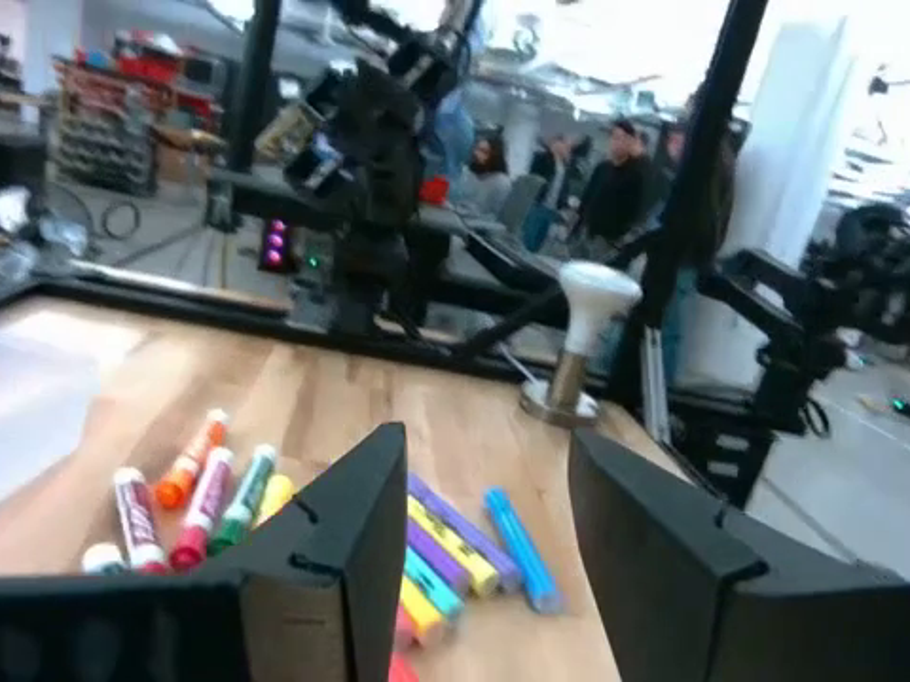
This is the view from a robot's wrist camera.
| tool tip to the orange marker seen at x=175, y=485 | 10.6 inches. |
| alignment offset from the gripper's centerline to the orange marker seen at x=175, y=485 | 6.0 inches to the left, 4.9 inches down. |
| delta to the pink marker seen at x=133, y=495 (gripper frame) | 6.6 inches to the left, 4.8 inches down, 6.7 inches forward. |
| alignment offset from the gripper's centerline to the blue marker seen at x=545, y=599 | 1.7 inches to the right, 7.0 inches down. |
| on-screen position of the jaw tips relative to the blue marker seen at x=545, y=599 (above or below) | Above. |
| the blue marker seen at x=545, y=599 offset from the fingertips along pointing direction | 6.2 inches. |
